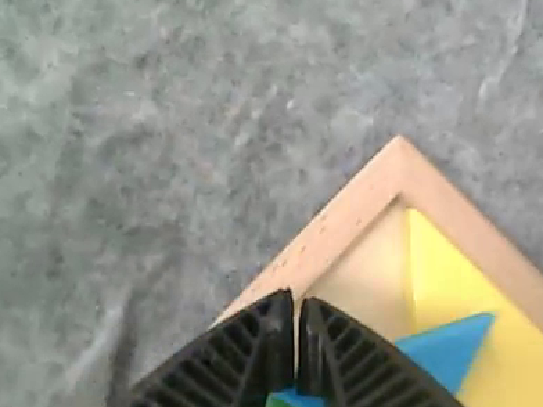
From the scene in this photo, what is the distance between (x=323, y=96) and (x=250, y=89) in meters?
0.018

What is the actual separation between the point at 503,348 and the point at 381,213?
0.041m

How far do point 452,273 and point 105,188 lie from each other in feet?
0.266

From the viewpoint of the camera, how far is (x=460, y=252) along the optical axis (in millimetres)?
140

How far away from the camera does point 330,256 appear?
0.462ft

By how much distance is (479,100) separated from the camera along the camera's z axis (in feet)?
0.497

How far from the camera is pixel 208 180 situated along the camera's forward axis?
0.148 metres

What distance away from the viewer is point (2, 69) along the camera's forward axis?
0.489 ft

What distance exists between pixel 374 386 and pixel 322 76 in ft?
0.258

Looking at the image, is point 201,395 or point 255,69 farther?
point 255,69

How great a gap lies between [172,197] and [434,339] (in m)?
0.067

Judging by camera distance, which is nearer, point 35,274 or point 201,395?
point 201,395

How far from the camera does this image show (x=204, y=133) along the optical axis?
0.149 m

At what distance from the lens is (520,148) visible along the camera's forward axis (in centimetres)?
15.1

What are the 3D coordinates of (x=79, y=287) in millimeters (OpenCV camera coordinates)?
(-43, 19, 145)

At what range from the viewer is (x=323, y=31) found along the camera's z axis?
5.99 inches

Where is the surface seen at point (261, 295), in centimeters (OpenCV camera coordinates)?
(-0.2, 2.0, 13.8)

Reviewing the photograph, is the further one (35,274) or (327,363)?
(35,274)

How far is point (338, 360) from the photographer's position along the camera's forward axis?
0.350 ft

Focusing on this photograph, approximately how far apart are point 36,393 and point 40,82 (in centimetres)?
7.0

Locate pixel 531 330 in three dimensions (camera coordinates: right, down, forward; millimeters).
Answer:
(59, 29, 139)
